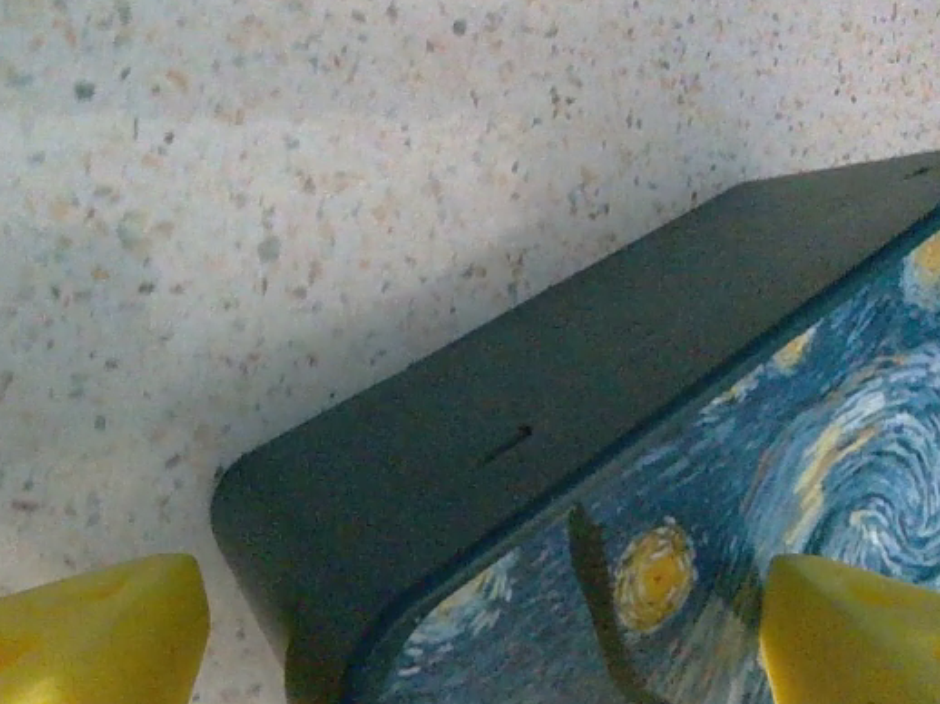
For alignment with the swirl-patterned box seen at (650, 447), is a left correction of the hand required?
No.
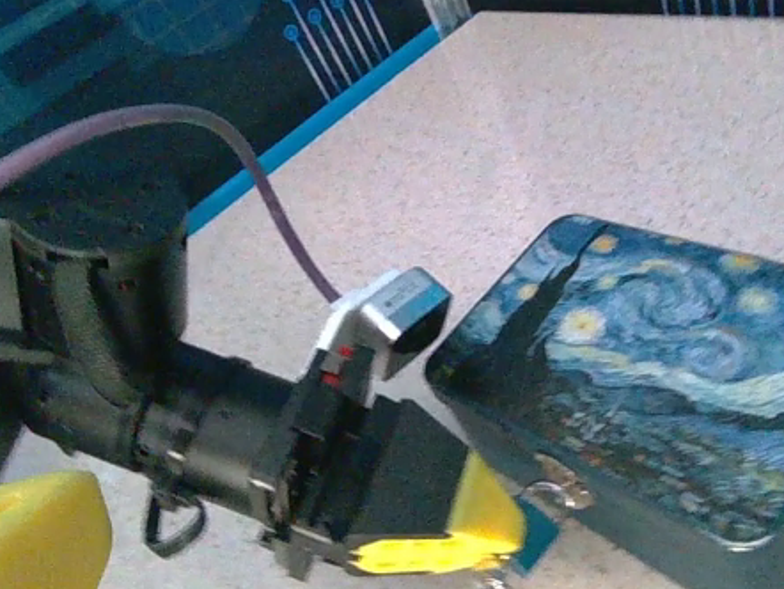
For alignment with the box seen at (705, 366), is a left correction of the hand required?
No.
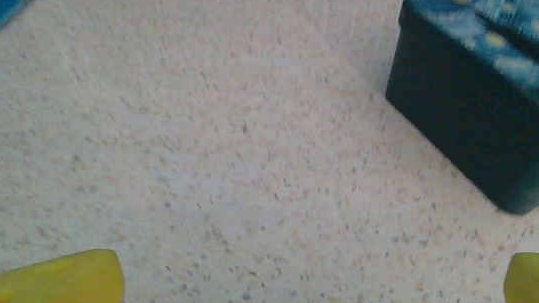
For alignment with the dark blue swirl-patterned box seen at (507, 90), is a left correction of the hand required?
No.
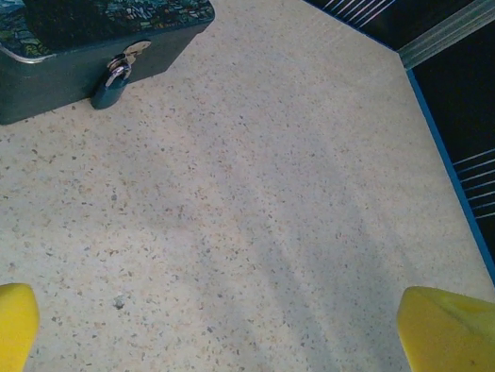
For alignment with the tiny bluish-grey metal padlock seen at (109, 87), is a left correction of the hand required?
Yes.
